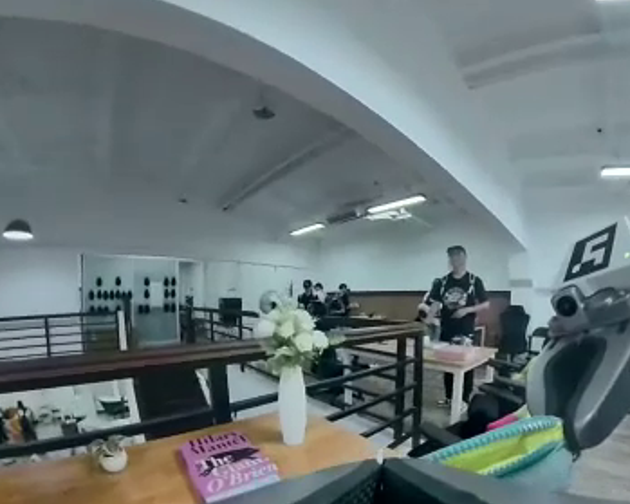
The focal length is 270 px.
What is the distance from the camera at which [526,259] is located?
12.828 ft

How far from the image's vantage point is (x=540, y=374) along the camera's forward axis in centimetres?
14.3

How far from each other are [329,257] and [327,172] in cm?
232.0

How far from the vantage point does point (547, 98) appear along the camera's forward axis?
2385 millimetres

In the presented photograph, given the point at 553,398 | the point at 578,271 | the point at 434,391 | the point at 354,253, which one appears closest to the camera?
the point at 553,398

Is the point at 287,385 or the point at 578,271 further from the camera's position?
the point at 287,385

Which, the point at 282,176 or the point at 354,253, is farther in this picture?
the point at 354,253

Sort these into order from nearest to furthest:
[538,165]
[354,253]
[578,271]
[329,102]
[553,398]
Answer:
[553,398] < [578,271] < [329,102] < [538,165] < [354,253]

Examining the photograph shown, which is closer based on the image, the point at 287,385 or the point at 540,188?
the point at 287,385

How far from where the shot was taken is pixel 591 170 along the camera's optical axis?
3.043 metres

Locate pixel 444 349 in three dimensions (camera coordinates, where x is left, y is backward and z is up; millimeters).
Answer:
(-945, -1753, -690)

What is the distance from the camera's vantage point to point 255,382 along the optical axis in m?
3.353

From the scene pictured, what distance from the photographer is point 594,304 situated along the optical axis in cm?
13.7

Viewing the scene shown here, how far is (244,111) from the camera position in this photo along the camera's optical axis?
3340 millimetres

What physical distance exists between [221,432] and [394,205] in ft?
15.402

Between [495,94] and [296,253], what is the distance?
4.925 metres

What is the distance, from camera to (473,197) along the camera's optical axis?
234.0 centimetres

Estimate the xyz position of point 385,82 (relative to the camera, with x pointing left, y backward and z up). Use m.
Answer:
(-0.371, -1.571, 1.037)

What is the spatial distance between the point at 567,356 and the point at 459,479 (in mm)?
159

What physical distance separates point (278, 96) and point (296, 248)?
12.643 feet

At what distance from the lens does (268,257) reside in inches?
248.85

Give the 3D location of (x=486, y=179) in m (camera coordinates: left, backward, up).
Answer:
(-1.761, -2.617, 0.864)

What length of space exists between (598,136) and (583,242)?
14.382ft
